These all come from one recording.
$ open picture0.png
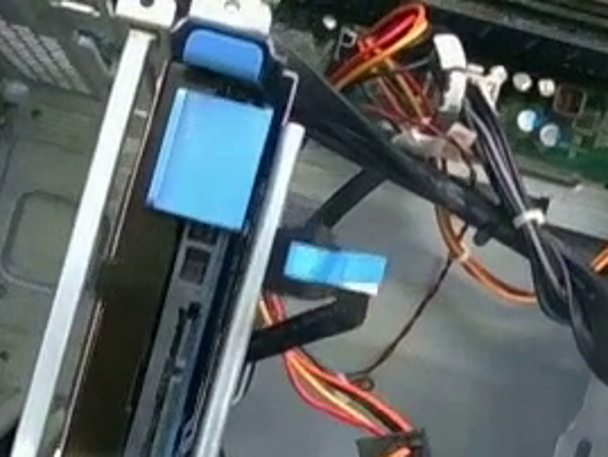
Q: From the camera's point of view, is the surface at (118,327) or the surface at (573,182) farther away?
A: the surface at (573,182)
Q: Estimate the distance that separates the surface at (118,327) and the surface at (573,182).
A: approximately 22.0 centimetres
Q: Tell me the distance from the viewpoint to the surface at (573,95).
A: approximately 34.1 centimetres
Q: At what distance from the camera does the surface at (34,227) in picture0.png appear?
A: approximately 33.5 centimetres
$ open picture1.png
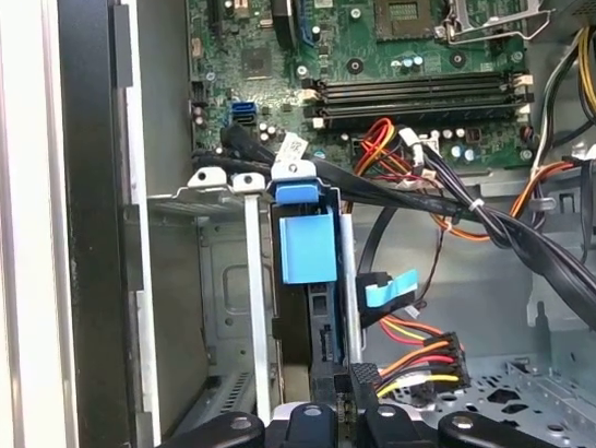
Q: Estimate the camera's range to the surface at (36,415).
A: approximately 33.7 centimetres
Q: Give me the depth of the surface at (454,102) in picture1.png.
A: approximately 30.1 centimetres
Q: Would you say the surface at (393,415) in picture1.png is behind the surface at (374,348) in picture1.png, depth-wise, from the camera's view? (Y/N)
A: N
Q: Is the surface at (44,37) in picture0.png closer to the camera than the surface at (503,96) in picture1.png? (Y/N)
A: Y
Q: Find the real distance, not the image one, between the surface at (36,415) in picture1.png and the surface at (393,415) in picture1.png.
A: approximately 33.2 centimetres
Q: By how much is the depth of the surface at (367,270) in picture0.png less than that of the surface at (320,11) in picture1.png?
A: 12.5 centimetres
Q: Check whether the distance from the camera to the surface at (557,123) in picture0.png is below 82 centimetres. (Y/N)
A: Y
